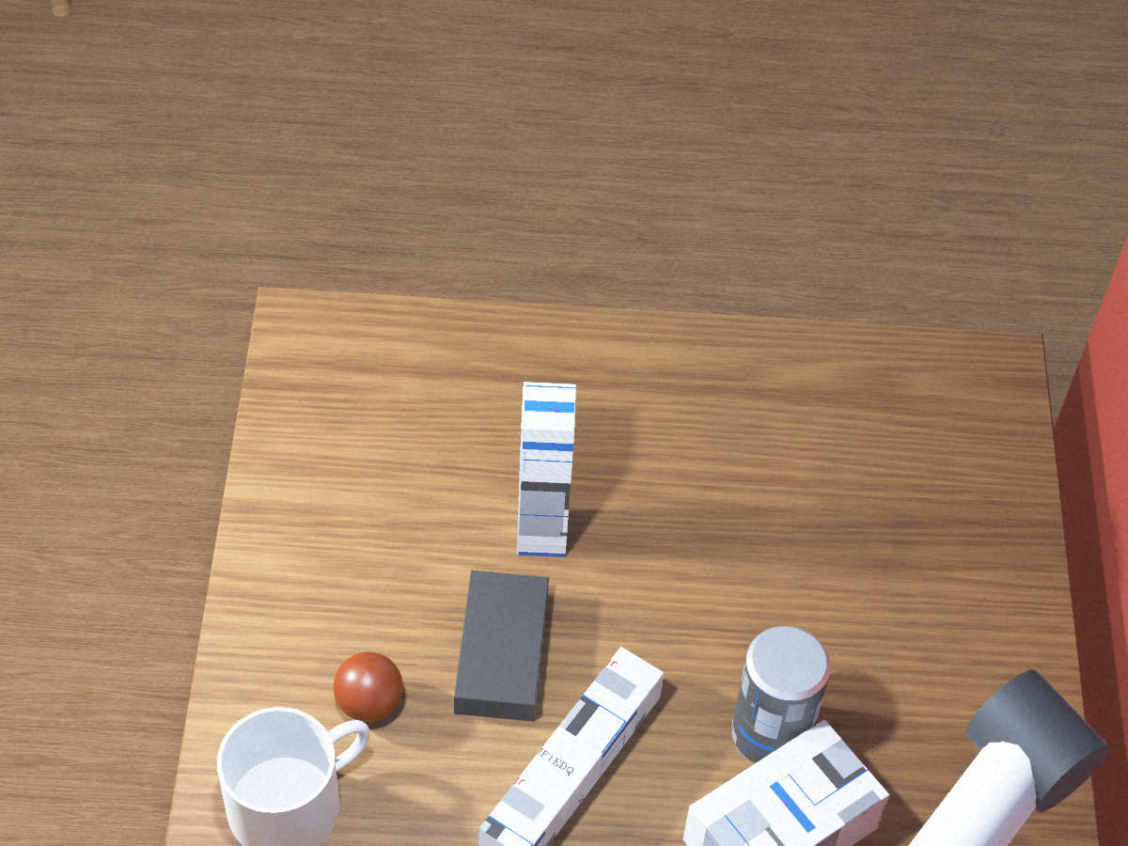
Guess how far the spot at pixel 582,795 is from the lens. I need it in m. Roughly is fine.
1.7 m
How far is the can at 779,690 from where the picture was taken, in m? Roughly is fine.
1.6 m
Guess how far the ball at 368,686 is from the lens. I need it in m. Roughly is fine.
1.7 m
between the box at 792,798 and the spot at pixel 106,567 which is further from camera
The spot at pixel 106,567
Find the distance between the spot at pixel 549,423 and the camera. I need it in m. Roughly is fine.
1.7 m
I'd like to know the distance between the can at 779,690 and the box at 792,798. I need it in m. Roughly is fine.
0.1 m
Say whether the spot at pixel 168,725 is located less than 6.4 m from the camera that shot this. Answer yes or no.
Yes
